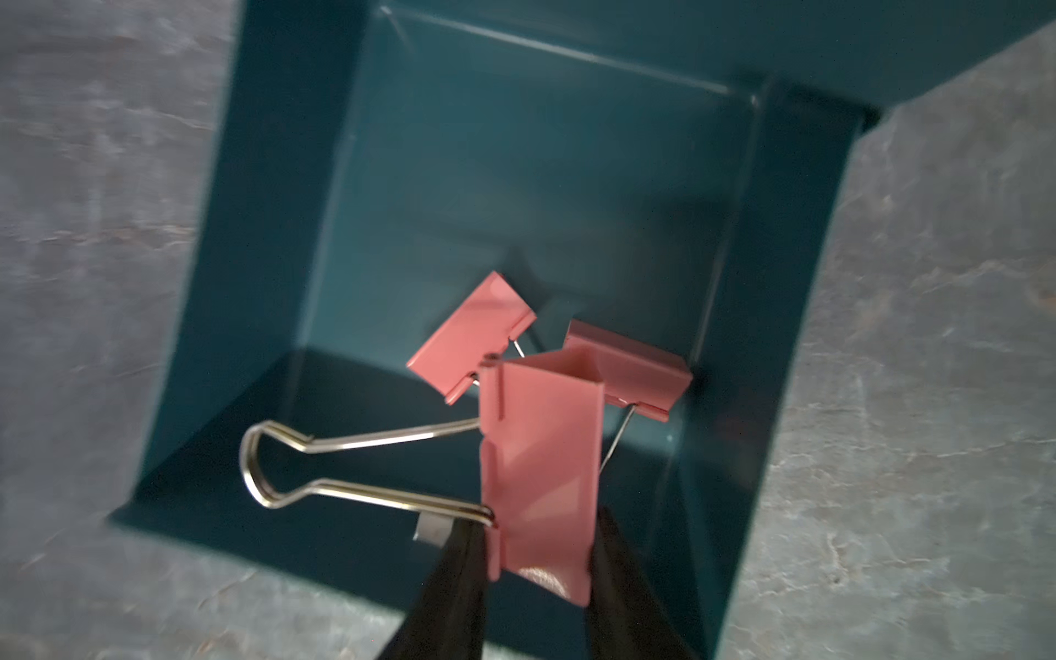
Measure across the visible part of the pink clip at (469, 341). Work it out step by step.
Real size ≈ 5.1 cm
Edges: (429, 383), (516, 293)
Size in the image = √((516 − 429)² + (383 − 293)²) = 125 px
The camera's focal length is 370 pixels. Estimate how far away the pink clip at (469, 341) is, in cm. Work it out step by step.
Distance from the camera = focal length × real size ÷ size in the image = 370 × 5.1 ÷ 125 = 15.1 cm
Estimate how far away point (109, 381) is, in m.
0.180
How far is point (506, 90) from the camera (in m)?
0.167
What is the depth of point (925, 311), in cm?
16.1
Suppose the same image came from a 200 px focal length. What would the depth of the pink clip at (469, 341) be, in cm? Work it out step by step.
Distance from the camera = focal length × real size ÷ size in the image = 200 × 5.1 ÷ 125 = 8.2 cm
